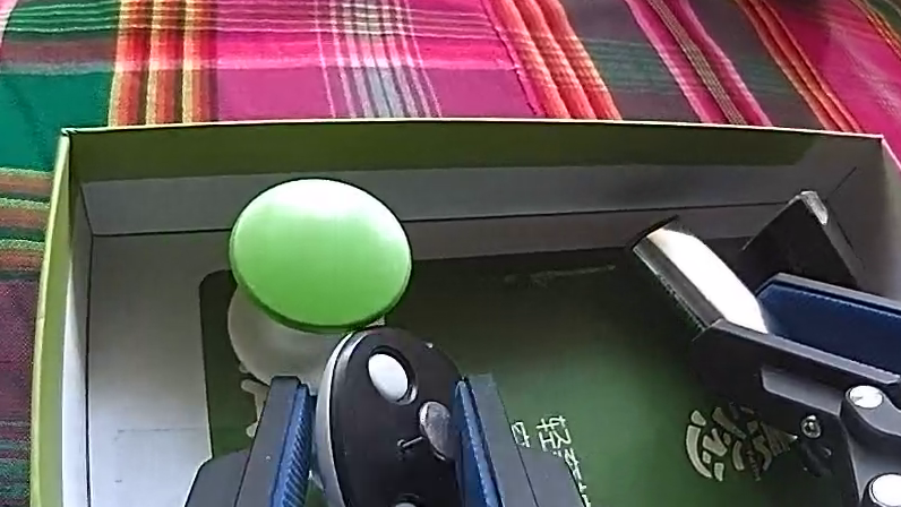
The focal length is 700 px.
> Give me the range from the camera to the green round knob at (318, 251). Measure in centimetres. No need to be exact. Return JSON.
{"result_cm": 13}
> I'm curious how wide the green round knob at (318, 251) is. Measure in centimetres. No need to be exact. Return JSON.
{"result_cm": 3}
